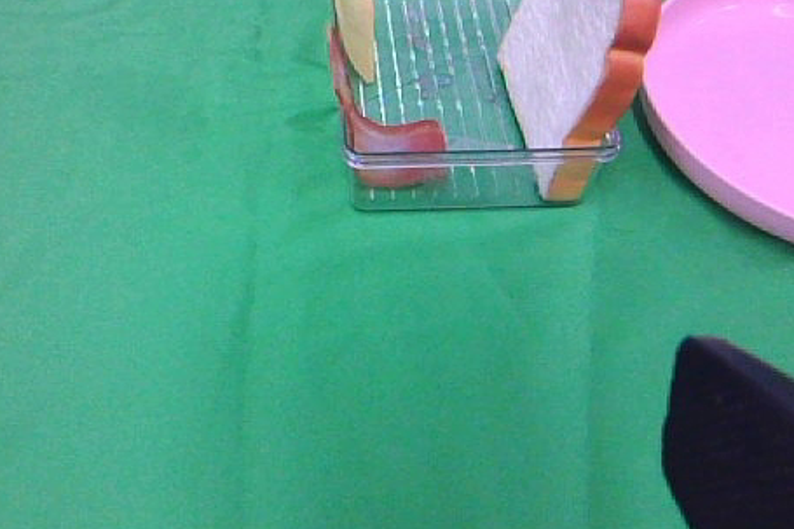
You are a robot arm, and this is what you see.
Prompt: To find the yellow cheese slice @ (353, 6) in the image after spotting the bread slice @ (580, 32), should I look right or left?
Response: Left

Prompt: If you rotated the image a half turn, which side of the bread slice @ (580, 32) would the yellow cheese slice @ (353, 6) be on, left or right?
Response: Right

